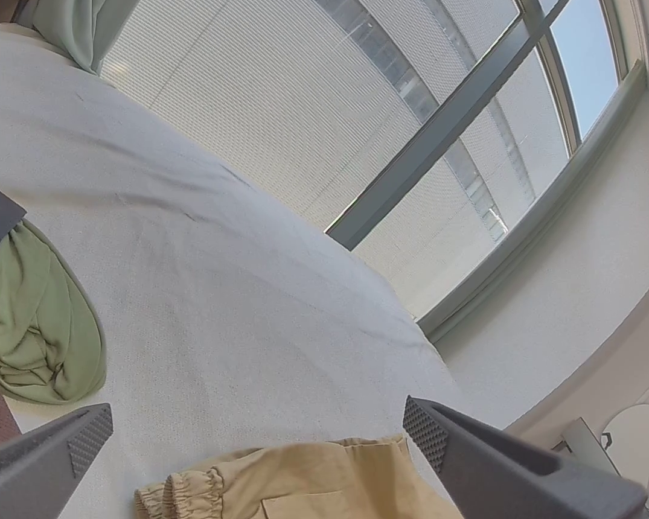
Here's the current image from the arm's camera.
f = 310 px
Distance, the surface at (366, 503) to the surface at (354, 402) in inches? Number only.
7.0
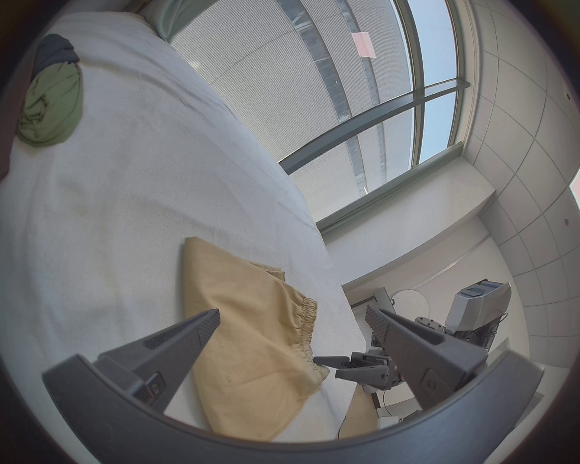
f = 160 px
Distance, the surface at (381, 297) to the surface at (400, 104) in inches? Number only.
88.5
